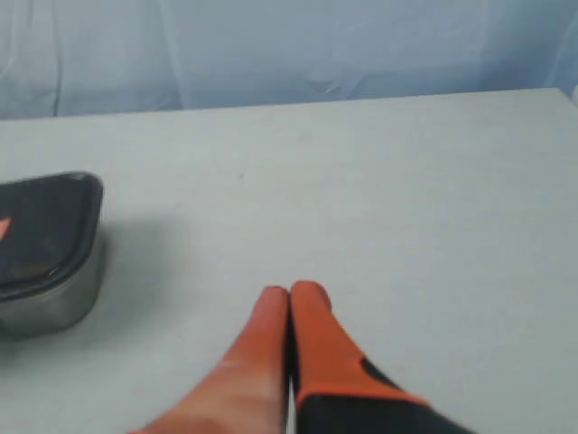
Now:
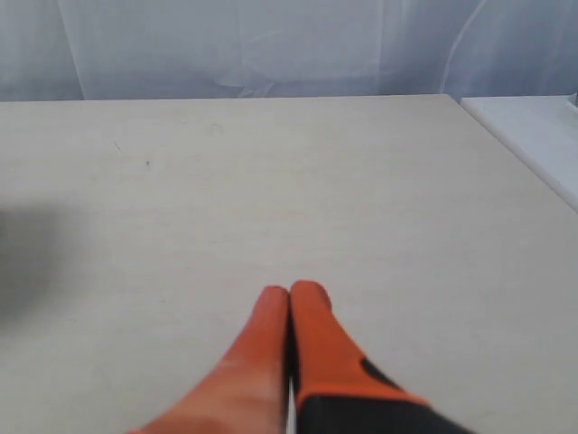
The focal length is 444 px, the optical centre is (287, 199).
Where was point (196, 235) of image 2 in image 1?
[288, 253]
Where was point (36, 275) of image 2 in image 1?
[148, 290]
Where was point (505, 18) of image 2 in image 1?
out of view
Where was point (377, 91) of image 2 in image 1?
[478, 81]
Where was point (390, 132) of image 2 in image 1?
[492, 133]
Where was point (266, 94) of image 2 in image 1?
[356, 89]
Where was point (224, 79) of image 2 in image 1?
[313, 76]
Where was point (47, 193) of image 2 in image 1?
[153, 205]
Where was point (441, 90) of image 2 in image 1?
[552, 76]
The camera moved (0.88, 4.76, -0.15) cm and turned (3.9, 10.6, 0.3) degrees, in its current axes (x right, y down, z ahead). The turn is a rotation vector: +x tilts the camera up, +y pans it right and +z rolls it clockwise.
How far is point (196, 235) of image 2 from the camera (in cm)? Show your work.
In image 1: (288, 253)
Lens distortion: small
With the camera's turn undone = (288, 253) rotated by (-3.9, -10.6, -0.3) degrees = (205, 285)
Disparity in y = 285 - 235 = 50 px
Pixels from centre = 285 - 199 = 86 px
Depth = (focal length * move down - pixels from centre * move ahead) / disparity = (444 * 4.76 - 86 * (-0.15)) / 50 = (2113.44 - (-12.9)) / 50 = 2126.34 / 50 = 42.5 cm
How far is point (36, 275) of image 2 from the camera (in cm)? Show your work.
In image 1: (148, 290)
Lens distortion: small
With the camera's turn undone = (148, 290) rotated by (-3.9, -10.6, -0.3) degrees = (48, 332)
Disparity in y = 332 - 275 = 57 px
Pixels from centre = 332 - 199 = 133 px
Depth = (focal length * move down - pixels from centre * move ahead) / disparity = (444 * 4.76 - 133 * (-0.15)) / 57 = (2113.44 - (-19.95)) / 57 = 2133.39 / 57 = 37.4 cm
